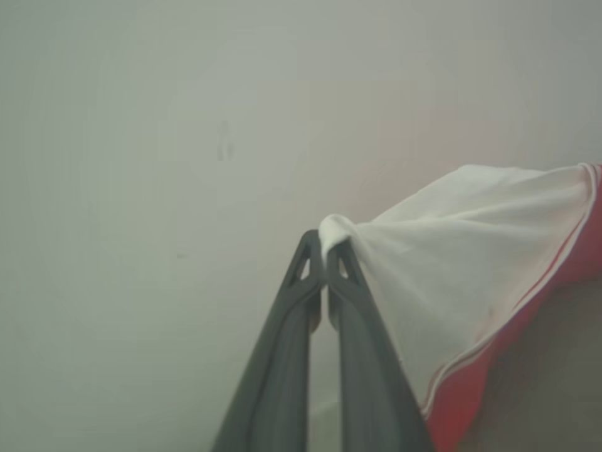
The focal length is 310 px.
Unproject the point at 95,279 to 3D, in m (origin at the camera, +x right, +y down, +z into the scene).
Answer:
(-0.257, 0.066, 0.409)

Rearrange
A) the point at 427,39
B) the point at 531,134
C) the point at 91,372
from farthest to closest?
the point at 91,372 → the point at 531,134 → the point at 427,39

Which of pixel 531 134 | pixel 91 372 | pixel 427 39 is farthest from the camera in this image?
pixel 91 372

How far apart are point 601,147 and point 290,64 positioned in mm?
488

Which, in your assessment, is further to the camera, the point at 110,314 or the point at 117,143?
the point at 110,314

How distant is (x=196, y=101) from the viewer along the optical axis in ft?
1.16

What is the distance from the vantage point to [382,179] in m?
0.40

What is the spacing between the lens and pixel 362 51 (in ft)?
1.14

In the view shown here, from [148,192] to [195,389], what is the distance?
0.987 ft

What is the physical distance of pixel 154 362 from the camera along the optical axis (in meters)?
0.46

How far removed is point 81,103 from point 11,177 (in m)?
0.12

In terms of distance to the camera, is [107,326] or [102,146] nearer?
[102,146]

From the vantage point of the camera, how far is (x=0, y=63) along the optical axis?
328 millimetres

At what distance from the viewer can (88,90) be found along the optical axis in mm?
342

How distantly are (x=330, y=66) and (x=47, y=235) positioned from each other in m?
0.39

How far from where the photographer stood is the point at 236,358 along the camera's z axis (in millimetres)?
466

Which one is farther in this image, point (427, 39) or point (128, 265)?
point (128, 265)

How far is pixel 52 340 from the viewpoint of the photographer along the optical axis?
0.43 meters

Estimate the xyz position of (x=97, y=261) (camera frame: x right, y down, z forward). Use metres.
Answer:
(-0.250, 0.043, 0.402)

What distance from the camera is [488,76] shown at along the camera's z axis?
0.37m

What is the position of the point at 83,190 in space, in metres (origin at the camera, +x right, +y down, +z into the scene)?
(-0.250, -0.041, 0.374)

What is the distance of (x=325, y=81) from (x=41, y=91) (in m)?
0.31

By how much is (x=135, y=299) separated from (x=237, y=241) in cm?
15.4
